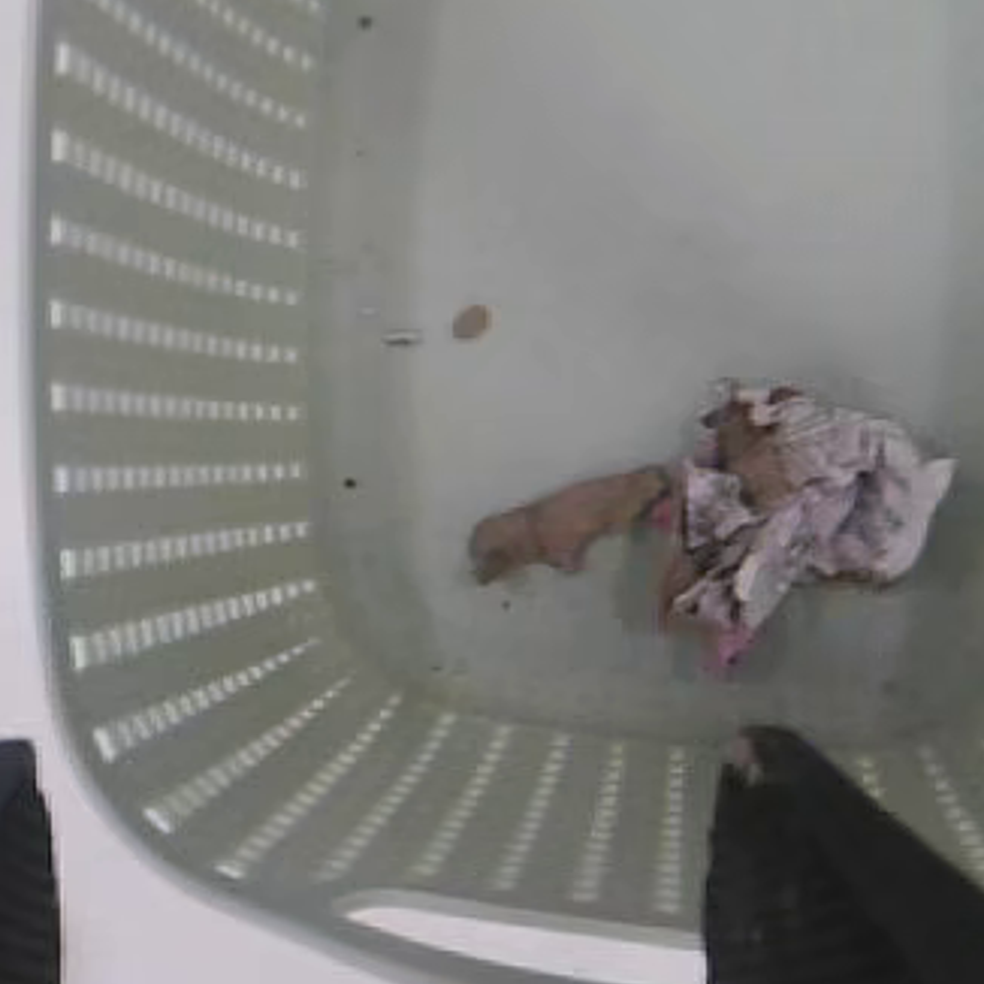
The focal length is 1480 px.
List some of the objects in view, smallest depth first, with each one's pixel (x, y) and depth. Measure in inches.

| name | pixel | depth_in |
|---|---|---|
| crumpled wrapper | [783, 487] | 9.4 |
| brown debris piece | [556, 529] | 10.2 |

